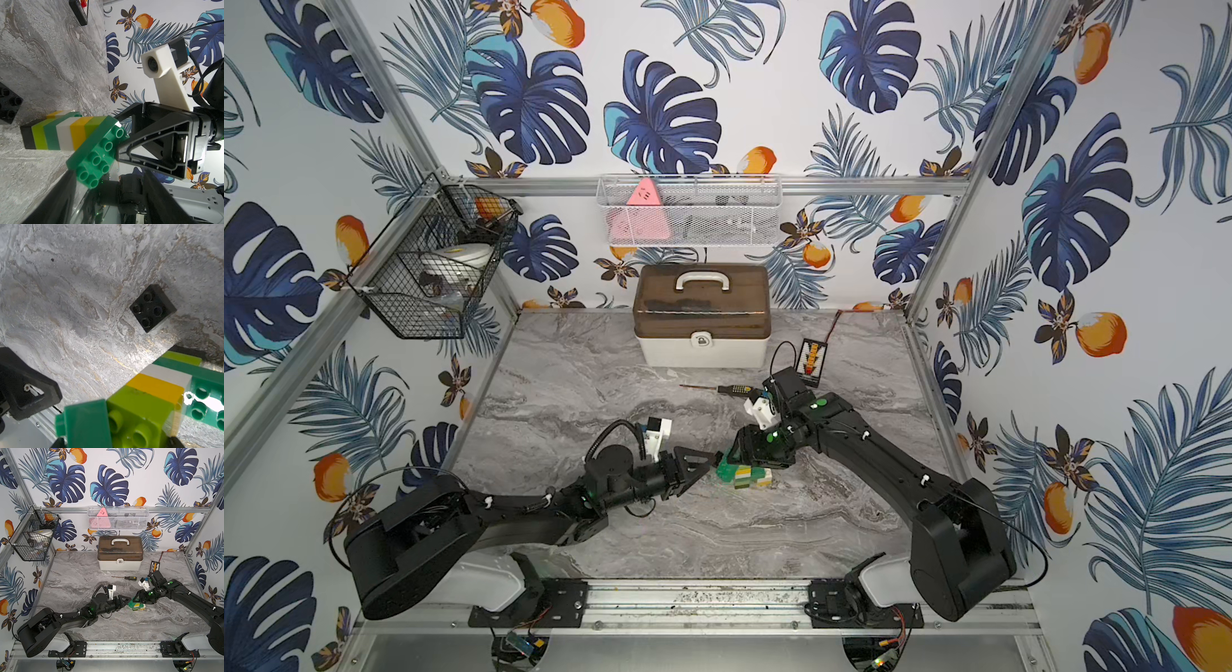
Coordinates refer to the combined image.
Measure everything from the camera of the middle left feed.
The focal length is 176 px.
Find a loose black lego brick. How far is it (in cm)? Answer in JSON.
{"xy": [152, 307], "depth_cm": 16.8}
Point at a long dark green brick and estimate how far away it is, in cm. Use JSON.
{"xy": [86, 444], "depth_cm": 7.7}
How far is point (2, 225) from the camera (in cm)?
30.8
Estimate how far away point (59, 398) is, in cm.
14.4
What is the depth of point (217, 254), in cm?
14.6
